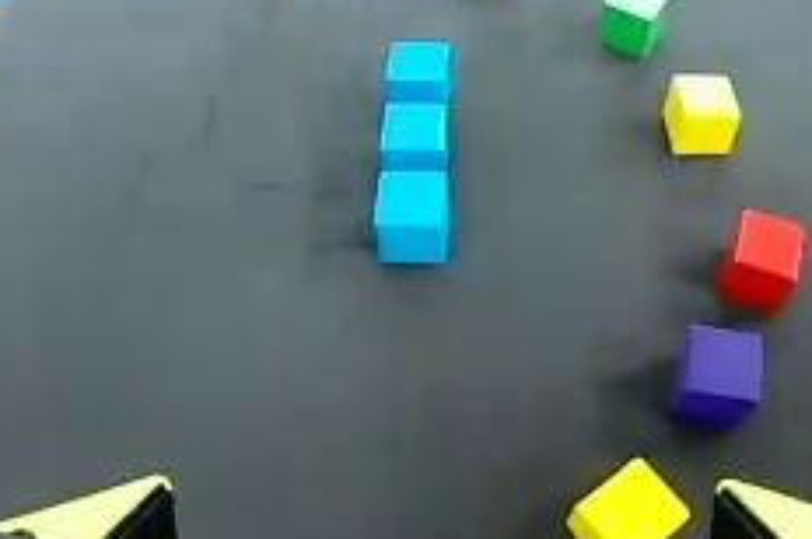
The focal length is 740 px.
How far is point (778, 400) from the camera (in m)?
0.287
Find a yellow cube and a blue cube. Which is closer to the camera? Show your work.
Yellow cube: pixel (628, 512), depth ≈ 23.6 cm
Blue cube: pixel (411, 197), depth ≈ 32.2 cm
Comparison: 23.6 < 32.2
Answer: yellow cube
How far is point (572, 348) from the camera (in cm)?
30.8
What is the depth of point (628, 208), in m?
0.350
